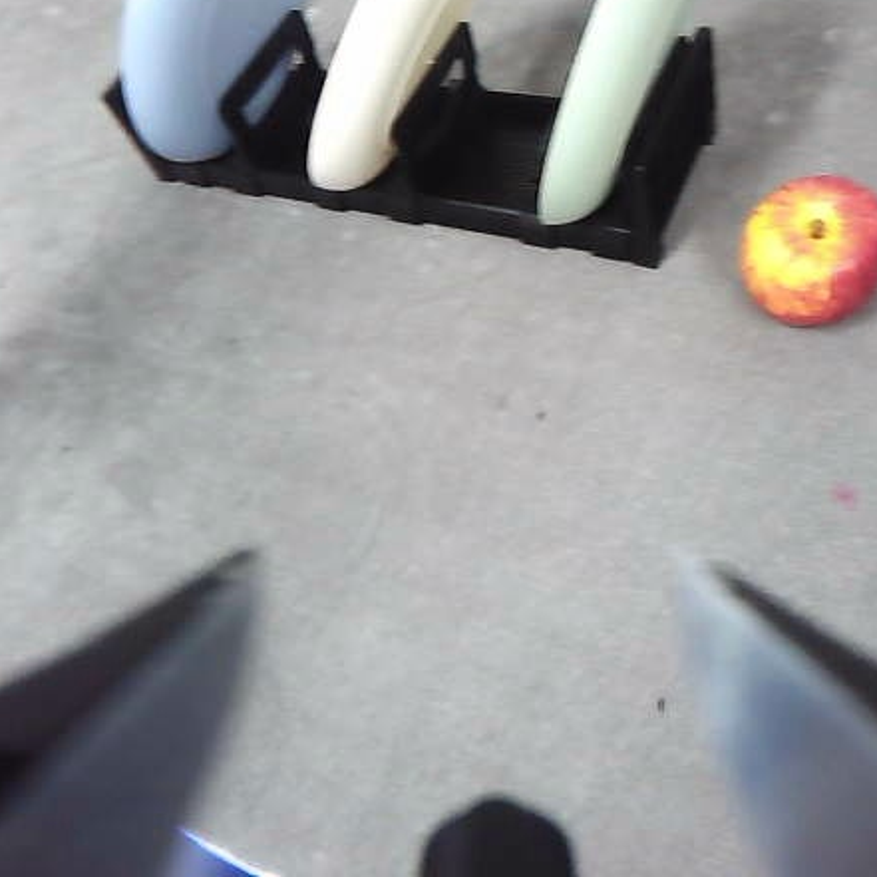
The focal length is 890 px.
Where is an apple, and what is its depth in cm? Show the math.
Pixel: (818, 235)
Endpoints: (815, 175), (815, 325)
Size in pixels = 325 - 175 = 150 px
Real size ≈ 7.4 cm
Distance = focal length · real size / size in pixels = 890 · 7.4 / 150 = 43.9 cm
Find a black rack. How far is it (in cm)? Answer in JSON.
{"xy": [464, 172], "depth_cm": 60.2}
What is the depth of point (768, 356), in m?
0.478
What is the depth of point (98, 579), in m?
0.502
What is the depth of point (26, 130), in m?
0.772
